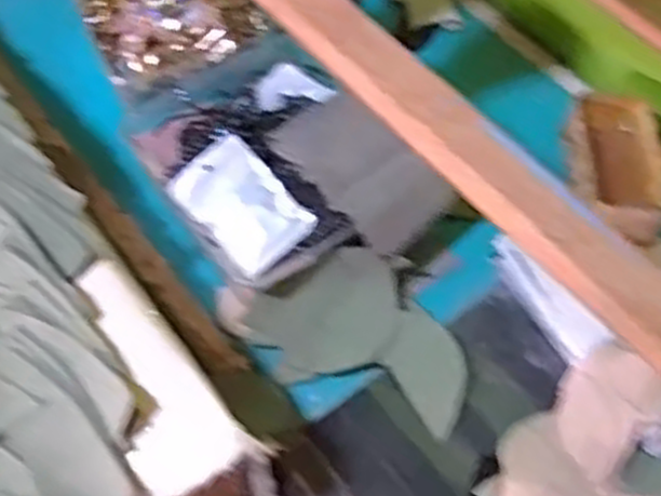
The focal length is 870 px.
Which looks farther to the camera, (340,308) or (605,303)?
(340,308)

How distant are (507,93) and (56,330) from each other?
19.64 inches

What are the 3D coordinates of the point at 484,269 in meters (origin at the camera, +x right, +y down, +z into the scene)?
(0.125, 0.018, 0.727)

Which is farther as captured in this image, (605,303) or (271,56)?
(271,56)

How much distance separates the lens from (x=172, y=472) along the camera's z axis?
0.49 meters

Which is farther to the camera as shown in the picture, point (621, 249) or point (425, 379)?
point (425, 379)

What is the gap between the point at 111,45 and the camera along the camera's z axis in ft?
2.51

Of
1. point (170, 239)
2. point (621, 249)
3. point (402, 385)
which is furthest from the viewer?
point (170, 239)

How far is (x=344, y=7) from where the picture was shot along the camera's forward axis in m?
0.54

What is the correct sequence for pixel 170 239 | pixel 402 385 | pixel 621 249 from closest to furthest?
pixel 621 249 → pixel 402 385 → pixel 170 239

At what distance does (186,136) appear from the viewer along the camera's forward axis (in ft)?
2.37

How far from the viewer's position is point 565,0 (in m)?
0.82

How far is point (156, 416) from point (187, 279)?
227mm

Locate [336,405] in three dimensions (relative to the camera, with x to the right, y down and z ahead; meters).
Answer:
(0.003, 0.118, 0.648)

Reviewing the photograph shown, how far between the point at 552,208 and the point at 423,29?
465 mm

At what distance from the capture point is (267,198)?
2.180ft

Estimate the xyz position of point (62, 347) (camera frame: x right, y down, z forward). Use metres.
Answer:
(-0.163, 0.060, 0.513)

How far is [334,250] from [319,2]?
19.6 cm

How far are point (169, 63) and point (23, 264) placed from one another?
0.899 feet

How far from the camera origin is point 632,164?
0.73 m

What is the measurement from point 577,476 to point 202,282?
32.5 centimetres

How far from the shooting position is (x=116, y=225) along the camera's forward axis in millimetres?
724

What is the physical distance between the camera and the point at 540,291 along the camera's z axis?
2.230ft
